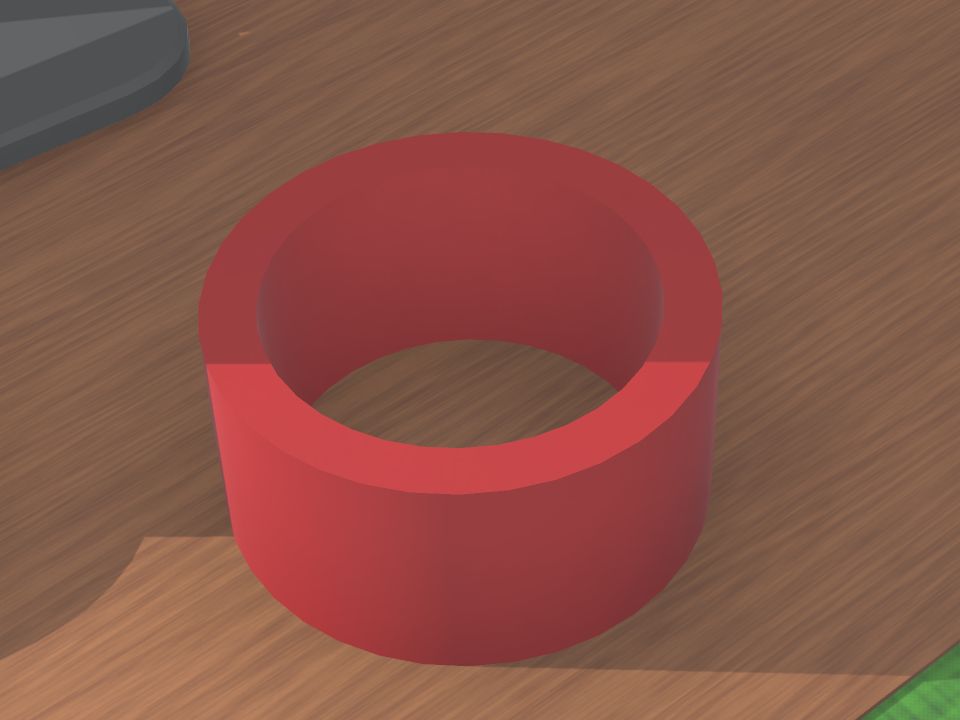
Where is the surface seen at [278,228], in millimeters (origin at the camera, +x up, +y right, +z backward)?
(25, -39, -436)

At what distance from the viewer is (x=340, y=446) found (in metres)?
0.395

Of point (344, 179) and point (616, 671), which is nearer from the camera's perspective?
point (616, 671)

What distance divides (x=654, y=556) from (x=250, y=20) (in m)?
0.208

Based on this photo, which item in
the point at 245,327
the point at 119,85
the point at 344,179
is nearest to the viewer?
the point at 245,327

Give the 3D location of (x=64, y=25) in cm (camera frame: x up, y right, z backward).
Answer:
(8.1, -10.1, -54.8)

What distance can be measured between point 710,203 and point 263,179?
0.337 ft

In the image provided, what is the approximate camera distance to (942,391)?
18.36 inches

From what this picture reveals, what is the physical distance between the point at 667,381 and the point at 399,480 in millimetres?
52

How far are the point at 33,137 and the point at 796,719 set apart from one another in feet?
0.750

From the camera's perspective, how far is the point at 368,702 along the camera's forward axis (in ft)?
1.360

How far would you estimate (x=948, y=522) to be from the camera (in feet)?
1.448

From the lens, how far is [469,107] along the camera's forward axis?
0.537 metres

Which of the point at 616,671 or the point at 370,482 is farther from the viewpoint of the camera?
the point at 616,671

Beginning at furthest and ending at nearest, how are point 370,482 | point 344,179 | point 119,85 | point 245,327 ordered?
point 119,85, point 344,179, point 245,327, point 370,482

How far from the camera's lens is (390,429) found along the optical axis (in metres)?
0.463

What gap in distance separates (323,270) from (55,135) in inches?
4.22

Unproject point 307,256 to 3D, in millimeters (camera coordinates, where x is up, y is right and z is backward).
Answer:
(20, -34, -443)

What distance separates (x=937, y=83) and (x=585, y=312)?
12.8 cm

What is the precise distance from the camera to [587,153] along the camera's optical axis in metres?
0.449

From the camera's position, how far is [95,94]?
0.528 m

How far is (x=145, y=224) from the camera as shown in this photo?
0.510m

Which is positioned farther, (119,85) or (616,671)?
(119,85)
